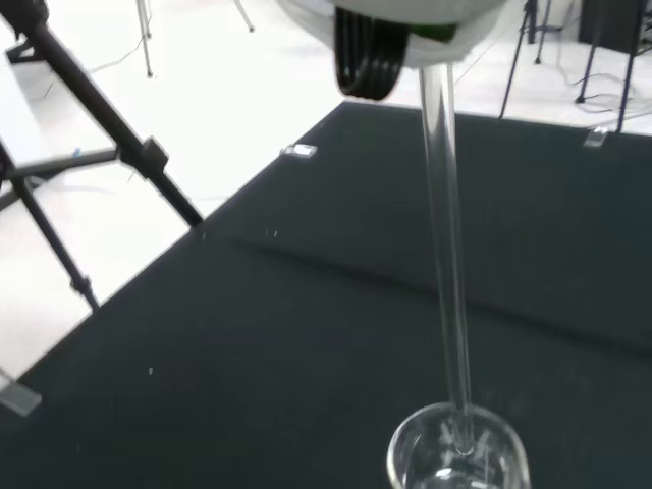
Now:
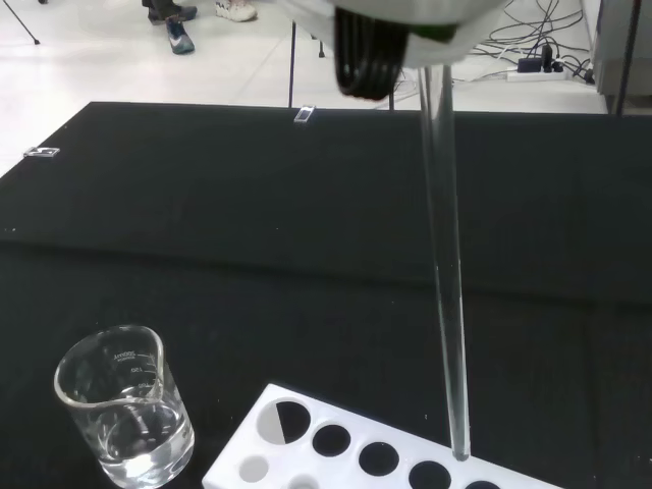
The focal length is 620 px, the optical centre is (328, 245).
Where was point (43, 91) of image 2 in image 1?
[256, 78]
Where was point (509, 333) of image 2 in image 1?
out of view
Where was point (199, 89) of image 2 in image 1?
[404, 88]
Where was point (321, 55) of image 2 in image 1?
[536, 61]
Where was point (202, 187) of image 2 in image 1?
[477, 213]
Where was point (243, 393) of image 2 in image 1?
out of view
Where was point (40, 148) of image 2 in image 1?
[297, 144]
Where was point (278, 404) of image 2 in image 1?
out of view
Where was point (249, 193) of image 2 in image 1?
[536, 227]
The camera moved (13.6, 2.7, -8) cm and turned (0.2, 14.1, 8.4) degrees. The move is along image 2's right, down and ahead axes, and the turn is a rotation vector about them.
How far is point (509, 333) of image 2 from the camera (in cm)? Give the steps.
Same point in image 1: out of view, so can't triangulate
Depth by eye ≈ 51.3 cm
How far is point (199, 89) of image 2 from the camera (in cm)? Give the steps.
Same point in image 1: (404, 88)
Lens distortion: small
Without the rotation = (404, 88) rotated by (-0.2, -14.1, -8.4) degrees = (227, 91)
Shift in x = 227 - 199 = 28 px
Pixels from centre = 227 - 328 = -101 px
Depth = (focal length × move right - pixels from centre × move ahead) / shift = (620 × 13.6 - (-101) × (-8)) / 28 = (8432 - 808) / 28 = 7624 / 28 = 272.3 cm
